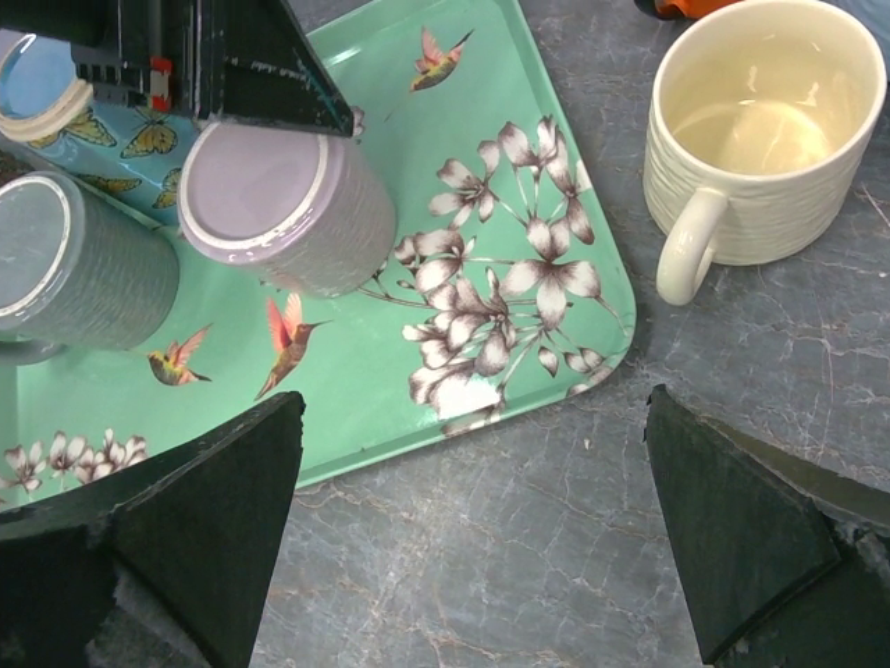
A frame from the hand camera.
If the photo were rotated a quarter turn counterclockwise, would the cream mug at (771, 80) end up nearer the top or bottom? Format: JSON
=> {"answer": "top"}
Trimming the picture from its left side, which would disappear sooner: the cream mug at (771, 80) or the butterfly mug at (116, 145)? Format: JSON
=> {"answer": "the butterfly mug"}
In the unaltered camera image, is the butterfly mug at (116, 145) to the left or right of the gripper? Format: JSON
=> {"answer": "left"}
